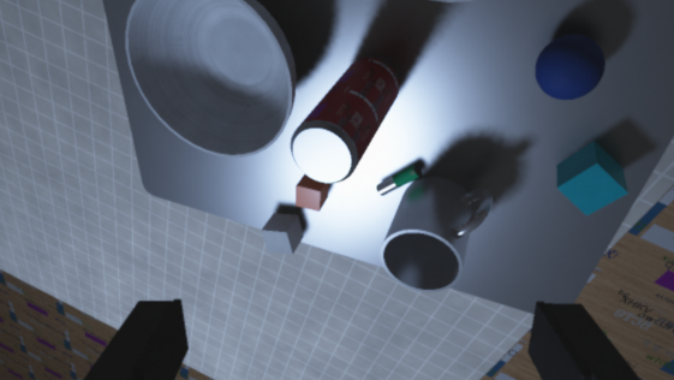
Q1. Is the can at column 345, row 122 farther from the camera than the cube at column 282, row 233?
Options: Yes | No
A1. No

Q2. Which lies at the greater depth: the ball at column 570, row 67 or the battery at column 399, row 179?
Options: the ball | the battery
A2. the battery

Q3. Which is closer: the bowl at column 212, row 65, the point at column 215, row 291?
Options: the point at column 215, row 291 | the bowl at column 212, row 65
A3. the bowl at column 212, row 65

Q4. Tell me how far it is between the battery at column 399, row 179 and the block at column 591, row 178.
Options: 0.171 m | 0.376 m
A4. 0.171 m

Q5. Please verify whether the lens is less than 0.3 m from the mug at column 436, row 218.
Options: Yes | No
A5. No

